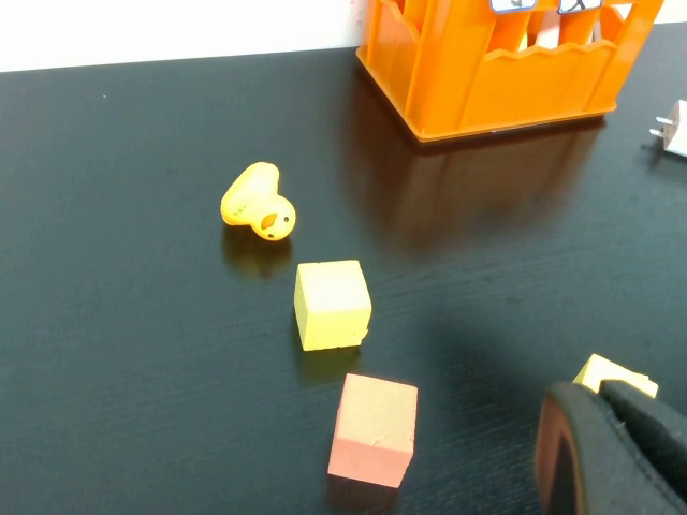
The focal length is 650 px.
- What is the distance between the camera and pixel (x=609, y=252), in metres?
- 0.461 metres
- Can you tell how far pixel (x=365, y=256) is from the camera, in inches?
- 16.8 inches
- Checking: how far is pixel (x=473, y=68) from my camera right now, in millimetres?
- 478 millimetres
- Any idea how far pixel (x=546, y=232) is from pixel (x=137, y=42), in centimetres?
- 36.1 centimetres
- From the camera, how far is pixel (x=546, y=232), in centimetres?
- 46.7 centimetres
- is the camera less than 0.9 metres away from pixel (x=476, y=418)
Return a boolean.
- true
